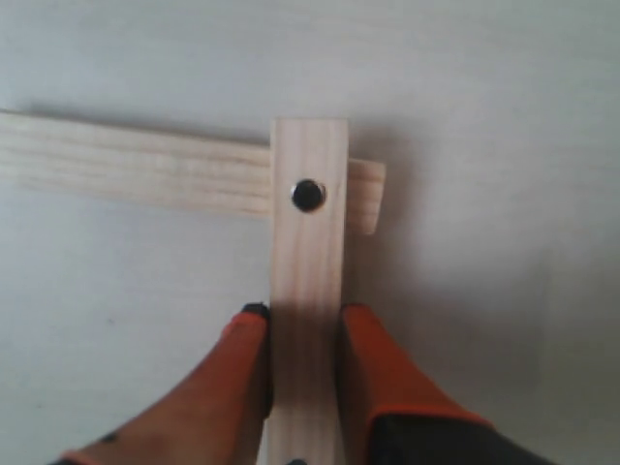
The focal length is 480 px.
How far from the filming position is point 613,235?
0.129 meters

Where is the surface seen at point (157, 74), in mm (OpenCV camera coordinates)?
(-40, -37, 128)

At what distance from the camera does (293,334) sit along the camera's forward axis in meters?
0.109

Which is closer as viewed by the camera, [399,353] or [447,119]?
[399,353]

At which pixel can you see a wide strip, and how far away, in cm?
(308,252), 10.6 cm

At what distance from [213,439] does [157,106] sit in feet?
0.302

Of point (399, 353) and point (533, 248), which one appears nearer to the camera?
point (399, 353)

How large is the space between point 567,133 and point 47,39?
0.138m

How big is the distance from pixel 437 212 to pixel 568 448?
8.0 cm

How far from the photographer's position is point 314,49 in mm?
125

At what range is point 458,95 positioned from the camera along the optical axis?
125 millimetres

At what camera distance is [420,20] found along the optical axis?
0.401 feet

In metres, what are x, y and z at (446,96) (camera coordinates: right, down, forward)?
(0.036, -0.030, 0.125)

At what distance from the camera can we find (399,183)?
129 mm

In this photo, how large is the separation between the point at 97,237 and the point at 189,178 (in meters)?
0.036

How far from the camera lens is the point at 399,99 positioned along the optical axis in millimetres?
126

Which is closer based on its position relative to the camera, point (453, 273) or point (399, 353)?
point (399, 353)

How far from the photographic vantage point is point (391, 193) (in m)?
0.130

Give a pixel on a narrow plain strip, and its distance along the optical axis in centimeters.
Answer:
(137, 165), 12.2 centimeters
